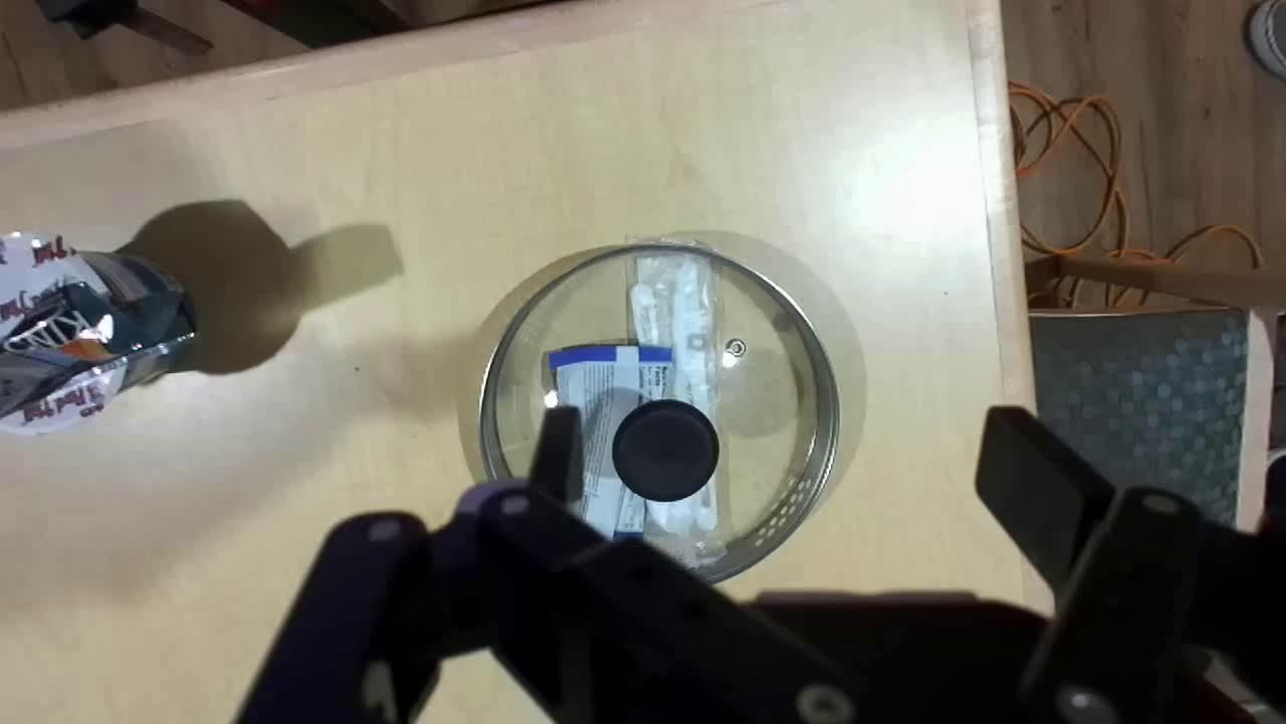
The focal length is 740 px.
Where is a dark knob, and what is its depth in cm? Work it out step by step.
Position in the image: (666, 449)
Edges: (612, 450), (718, 450)
Apparent size = 718 − 612 = 106 px
Physical size ≈ 5.4 cm
Distance from the camera = focal length × physical size / apparent size = 740 × 5.4 / 106 = 37.7 cm
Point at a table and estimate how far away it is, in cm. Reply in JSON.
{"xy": [252, 524], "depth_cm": 45.8}
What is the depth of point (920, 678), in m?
0.084
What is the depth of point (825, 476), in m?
0.432
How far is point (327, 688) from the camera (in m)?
0.079
